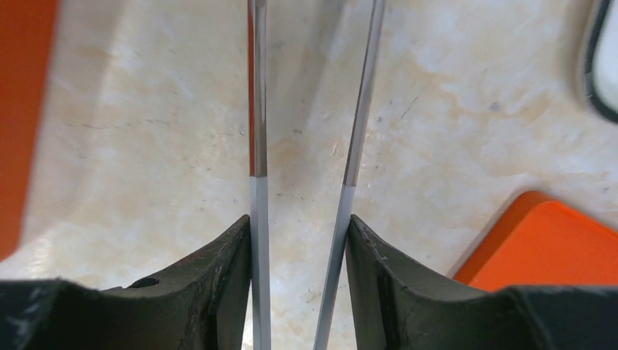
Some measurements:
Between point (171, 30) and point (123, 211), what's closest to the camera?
point (171, 30)
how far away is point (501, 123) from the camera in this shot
~19.9 centimetres
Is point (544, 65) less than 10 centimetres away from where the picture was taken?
no
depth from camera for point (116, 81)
~17.5 centimetres
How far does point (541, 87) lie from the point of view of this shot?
~19.3 centimetres
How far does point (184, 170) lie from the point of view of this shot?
~19.5 centimetres
